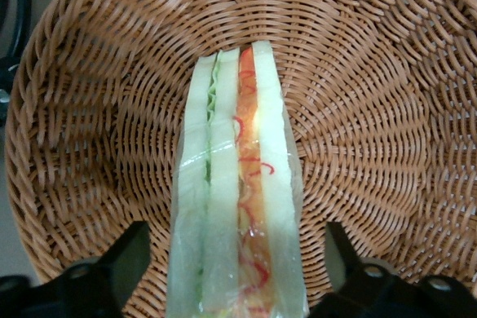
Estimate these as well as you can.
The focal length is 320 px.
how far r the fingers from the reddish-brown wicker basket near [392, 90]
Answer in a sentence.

Measured from the fingertips, the reddish-brown wicker basket near [392, 90] is 13.1 cm away.

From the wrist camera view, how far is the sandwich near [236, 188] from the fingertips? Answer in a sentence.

The Euclidean distance from the gripper fingertips to the sandwich near [236, 188] is 4.3 cm.

